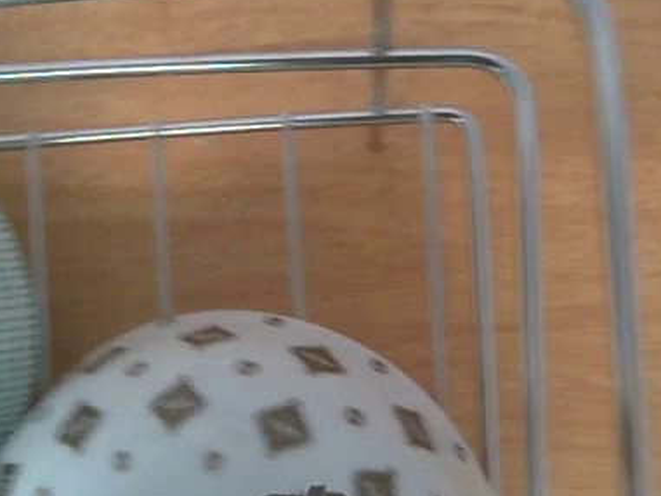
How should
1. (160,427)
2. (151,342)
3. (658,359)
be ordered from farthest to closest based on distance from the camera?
(658,359) → (151,342) → (160,427)

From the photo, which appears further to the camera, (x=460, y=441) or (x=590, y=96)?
(x=590, y=96)

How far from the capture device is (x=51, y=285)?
0.179m

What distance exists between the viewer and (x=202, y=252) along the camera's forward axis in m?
0.177

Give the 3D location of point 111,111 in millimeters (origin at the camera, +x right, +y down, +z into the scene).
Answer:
(-58, -36, 179)

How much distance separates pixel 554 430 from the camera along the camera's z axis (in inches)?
6.71

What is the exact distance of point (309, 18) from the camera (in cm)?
17.7

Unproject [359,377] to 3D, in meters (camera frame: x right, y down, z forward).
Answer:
(0.006, 0.025, 0.129)

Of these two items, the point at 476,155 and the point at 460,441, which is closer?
the point at 460,441

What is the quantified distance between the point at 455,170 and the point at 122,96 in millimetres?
88

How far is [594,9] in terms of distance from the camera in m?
0.173

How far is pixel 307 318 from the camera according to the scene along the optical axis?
17.5cm

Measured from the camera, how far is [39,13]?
18.1 cm

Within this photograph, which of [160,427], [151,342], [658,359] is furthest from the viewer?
[658,359]

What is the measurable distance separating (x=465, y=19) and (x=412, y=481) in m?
0.116

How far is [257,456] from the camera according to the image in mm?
105

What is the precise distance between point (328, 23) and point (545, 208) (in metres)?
0.072

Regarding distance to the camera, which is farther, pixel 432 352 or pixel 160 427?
pixel 432 352

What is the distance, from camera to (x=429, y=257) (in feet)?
0.570

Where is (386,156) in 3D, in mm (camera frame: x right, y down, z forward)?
(14, -23, 175)

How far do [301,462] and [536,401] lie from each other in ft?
0.280

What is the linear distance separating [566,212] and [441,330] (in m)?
0.042

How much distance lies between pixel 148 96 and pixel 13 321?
6.8cm
